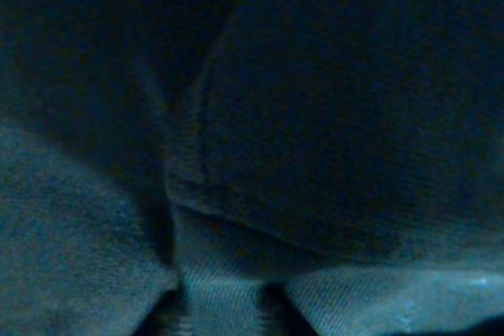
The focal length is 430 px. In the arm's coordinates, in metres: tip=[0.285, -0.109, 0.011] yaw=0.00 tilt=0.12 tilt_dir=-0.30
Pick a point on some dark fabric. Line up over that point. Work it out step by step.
Dark fabric: at (293, 119)
Going straight down, the gripper lands at: (218, 297)
Offset right in the image ≈ 0.014 m
Offset up in the image ≈ 0.042 m
Image right, in the arm's axes = (cos(yaw), sin(yaw)) = (cos(0.00), sin(0.00)) = (1.000, 0.000)
Image up, in the arm's axes = (-sin(yaw), cos(yaw)) = (0.000, 1.000)
Move = offset right × image right + offset up × image up = 0.014 × (1.000, 0.000) + 0.042 × (0.000, 1.000) = (0.014, 0.042) m
Goal = tip + move = (0.285, -0.109) + (0.014, 0.042) = (0.299, -0.067) m
Distance to move = √(0.014² + 0.042²) = 0.044 m
Lined up already (within 0.02 m)? 0.044 ≥ 0.02, so no
